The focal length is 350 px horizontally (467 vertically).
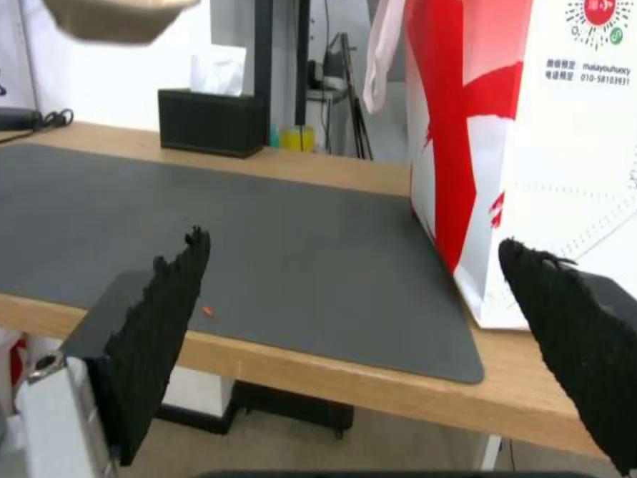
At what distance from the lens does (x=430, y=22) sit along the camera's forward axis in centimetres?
31.3

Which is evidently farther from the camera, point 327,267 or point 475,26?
point 327,267

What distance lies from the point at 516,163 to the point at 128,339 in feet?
0.900

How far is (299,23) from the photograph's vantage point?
138.3 cm

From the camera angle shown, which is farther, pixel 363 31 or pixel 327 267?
pixel 363 31

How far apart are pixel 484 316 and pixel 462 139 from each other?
11.5 centimetres

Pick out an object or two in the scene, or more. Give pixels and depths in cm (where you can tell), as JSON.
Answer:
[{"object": "red logo", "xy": [600, 5]}, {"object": "takeout bag", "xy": [583, 164], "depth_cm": 25.7}]

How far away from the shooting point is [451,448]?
1.294 m

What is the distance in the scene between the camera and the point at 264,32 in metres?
0.974

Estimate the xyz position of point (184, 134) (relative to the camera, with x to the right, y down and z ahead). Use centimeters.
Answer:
(-29.1, -17.0, 76.7)

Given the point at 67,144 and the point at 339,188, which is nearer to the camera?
the point at 339,188

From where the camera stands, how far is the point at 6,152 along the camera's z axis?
640mm

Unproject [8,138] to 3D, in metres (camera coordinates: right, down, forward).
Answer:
(-0.627, -0.153, 0.712)

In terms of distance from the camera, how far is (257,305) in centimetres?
31.3

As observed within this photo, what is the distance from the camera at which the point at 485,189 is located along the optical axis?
27.6 centimetres

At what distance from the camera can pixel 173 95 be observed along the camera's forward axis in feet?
2.461

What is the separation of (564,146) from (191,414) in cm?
134.0

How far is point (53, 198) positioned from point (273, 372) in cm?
40.6
